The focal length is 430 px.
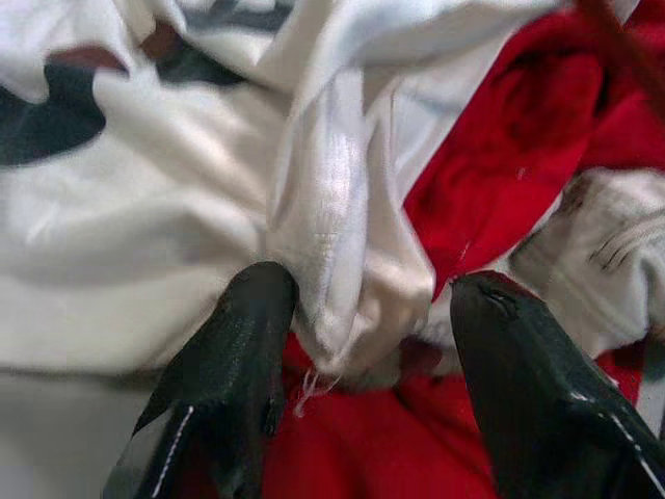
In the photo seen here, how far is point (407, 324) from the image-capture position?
0.105m

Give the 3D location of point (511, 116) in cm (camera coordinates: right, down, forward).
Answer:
(7.2, -5.6, 17.2)

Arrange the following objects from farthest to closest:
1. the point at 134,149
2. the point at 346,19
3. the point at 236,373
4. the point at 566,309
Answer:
the point at 566,309
the point at 134,149
the point at 346,19
the point at 236,373

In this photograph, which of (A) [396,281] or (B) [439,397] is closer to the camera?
(A) [396,281]

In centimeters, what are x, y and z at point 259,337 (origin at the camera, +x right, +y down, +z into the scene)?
(-1.3, 1.4, 7.0)

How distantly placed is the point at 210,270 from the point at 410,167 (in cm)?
6.6

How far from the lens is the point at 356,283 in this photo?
10.1 centimetres

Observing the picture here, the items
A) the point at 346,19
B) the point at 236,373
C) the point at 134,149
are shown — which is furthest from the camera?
the point at 134,149

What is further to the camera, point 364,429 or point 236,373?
point 364,429

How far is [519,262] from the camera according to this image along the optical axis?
0.201 metres

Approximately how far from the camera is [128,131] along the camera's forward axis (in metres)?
0.132

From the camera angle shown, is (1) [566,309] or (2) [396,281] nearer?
(2) [396,281]

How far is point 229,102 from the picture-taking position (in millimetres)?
140

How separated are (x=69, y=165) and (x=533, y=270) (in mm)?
190

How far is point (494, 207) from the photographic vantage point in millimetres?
147

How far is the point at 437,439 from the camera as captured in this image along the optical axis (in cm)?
14.9

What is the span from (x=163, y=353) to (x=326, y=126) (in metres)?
0.086

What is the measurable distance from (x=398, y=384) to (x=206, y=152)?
10.6cm

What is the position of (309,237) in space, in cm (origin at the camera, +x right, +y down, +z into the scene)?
(-0.6, -0.3, 9.4)

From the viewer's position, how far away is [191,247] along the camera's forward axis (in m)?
0.126

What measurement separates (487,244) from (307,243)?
0.072 meters

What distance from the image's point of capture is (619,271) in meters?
0.170

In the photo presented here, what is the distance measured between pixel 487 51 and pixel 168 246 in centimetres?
11.2
